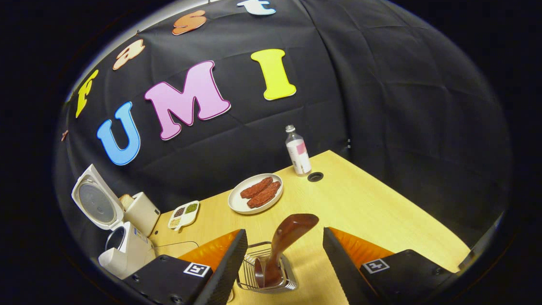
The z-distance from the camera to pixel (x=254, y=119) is 68.0 centimeters.
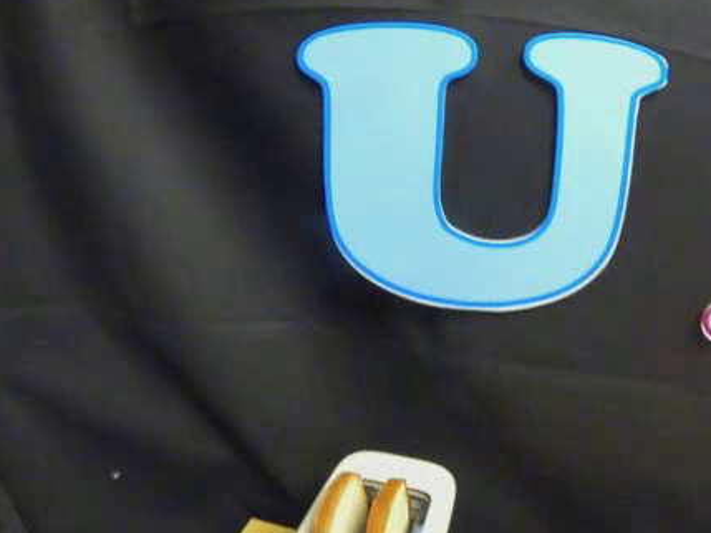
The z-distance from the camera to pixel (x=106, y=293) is 56.5 centimeters.
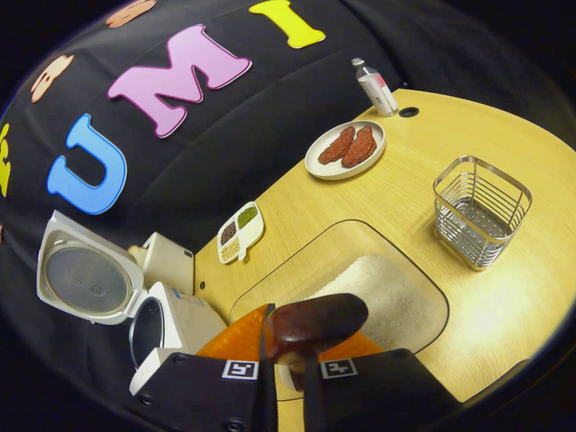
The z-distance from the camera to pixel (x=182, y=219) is 64.9 centimeters.
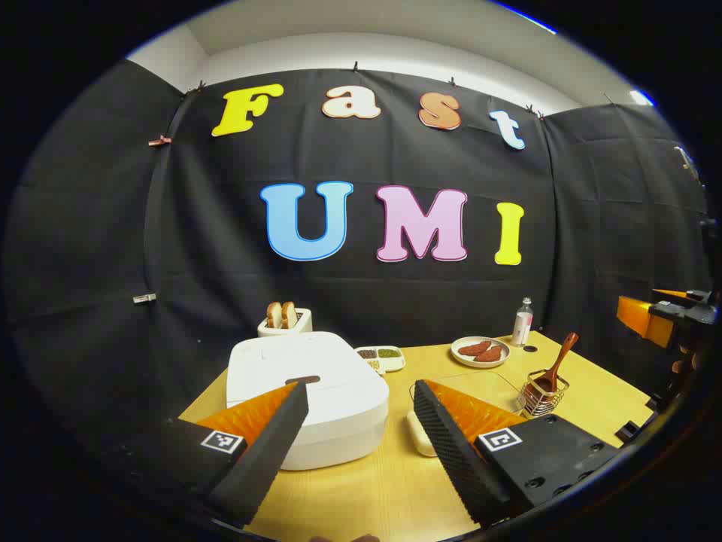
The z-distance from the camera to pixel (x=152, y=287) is 64.3 centimeters.
